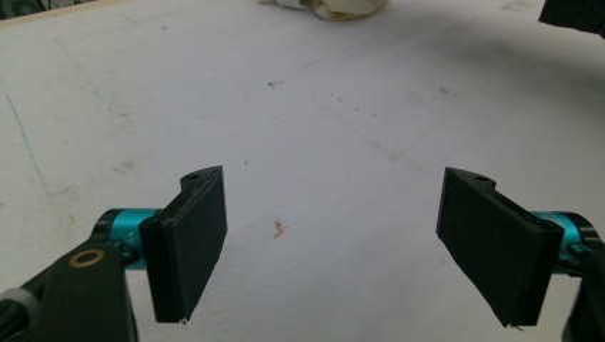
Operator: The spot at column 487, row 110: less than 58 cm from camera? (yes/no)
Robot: yes
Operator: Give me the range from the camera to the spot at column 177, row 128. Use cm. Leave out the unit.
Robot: 22.1
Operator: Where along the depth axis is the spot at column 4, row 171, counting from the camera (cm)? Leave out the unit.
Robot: 19.2
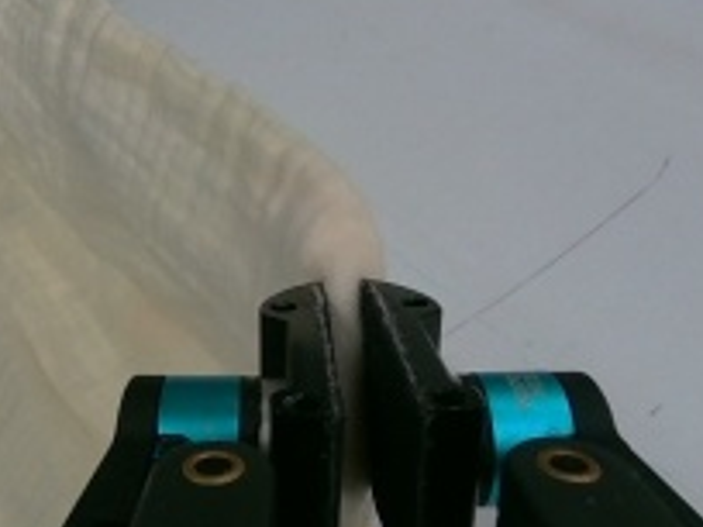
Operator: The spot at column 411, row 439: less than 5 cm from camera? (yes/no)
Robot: no
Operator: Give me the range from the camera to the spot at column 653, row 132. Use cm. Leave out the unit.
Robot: 28.2
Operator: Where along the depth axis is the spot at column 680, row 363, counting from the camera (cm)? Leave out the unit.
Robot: 21.8
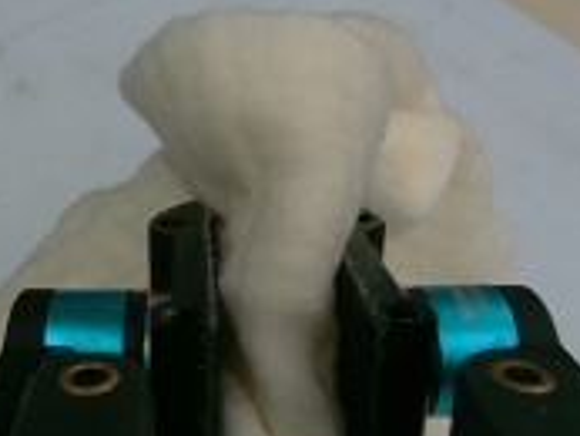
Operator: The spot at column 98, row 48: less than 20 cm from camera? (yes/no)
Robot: no
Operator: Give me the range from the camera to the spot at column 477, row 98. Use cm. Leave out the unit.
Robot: 38.4
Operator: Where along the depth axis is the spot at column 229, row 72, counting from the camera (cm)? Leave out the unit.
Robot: 9.7
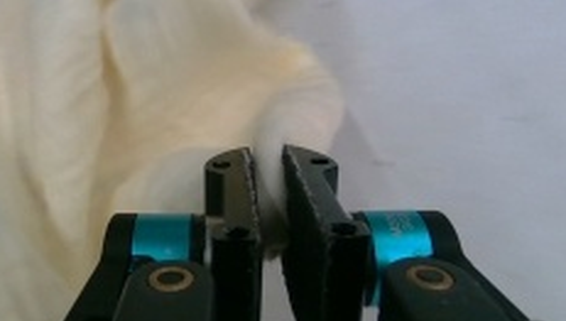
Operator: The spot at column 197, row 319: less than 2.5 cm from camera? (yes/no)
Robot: no
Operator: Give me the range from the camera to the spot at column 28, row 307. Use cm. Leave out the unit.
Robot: 11.1
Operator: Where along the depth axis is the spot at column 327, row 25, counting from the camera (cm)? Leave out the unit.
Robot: 16.4
